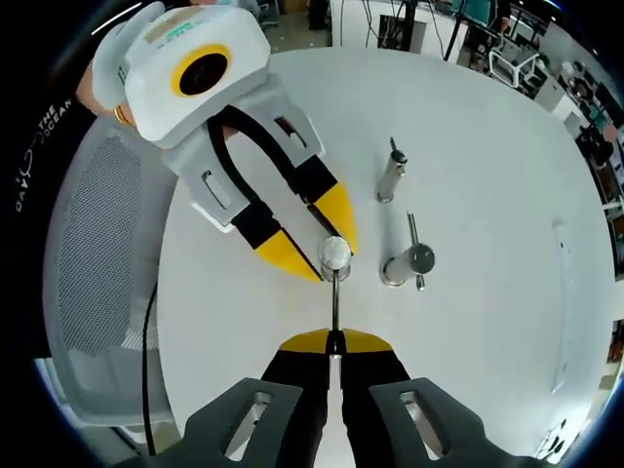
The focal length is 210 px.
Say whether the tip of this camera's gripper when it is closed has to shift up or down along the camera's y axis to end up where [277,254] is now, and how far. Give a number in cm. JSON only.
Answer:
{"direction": "up", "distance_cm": 5.2}

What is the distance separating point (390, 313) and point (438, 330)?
52mm

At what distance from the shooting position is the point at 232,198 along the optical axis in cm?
10.5

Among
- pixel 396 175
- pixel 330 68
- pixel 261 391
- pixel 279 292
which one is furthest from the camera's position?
pixel 330 68

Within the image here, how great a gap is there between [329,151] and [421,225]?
12.7cm

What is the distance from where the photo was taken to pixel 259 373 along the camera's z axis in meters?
0.153

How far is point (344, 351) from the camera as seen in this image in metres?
0.079

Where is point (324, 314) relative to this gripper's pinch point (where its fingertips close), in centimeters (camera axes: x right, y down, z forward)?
(-0.5, 0.4, 4.3)

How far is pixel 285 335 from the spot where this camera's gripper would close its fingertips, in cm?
6.0

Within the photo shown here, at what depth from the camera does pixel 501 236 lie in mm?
176

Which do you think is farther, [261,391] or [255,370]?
[255,370]

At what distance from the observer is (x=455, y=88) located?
26.2 cm

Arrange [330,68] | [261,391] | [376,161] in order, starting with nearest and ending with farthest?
[261,391]
[376,161]
[330,68]

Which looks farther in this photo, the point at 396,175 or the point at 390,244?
the point at 390,244

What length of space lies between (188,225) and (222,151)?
0.143m

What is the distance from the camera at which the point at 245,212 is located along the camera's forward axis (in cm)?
10.8

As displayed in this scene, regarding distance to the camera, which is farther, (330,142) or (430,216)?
(330,142)

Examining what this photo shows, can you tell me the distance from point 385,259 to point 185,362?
0.236 m

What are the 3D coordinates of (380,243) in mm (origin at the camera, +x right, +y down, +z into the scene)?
(51, 5, 184)

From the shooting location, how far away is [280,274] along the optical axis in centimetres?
18.0

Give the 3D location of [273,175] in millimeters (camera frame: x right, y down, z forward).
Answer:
(-55, -66, 211)

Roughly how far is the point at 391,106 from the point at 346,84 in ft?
0.279

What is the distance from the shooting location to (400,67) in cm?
28.0

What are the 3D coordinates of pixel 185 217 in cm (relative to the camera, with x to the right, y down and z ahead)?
(-16.5, -2.3, 20.5)

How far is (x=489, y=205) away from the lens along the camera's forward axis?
0.188 m

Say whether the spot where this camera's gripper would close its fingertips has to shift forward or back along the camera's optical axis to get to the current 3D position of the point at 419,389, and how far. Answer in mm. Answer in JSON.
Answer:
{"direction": "back", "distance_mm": 77}

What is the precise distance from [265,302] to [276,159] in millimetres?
122
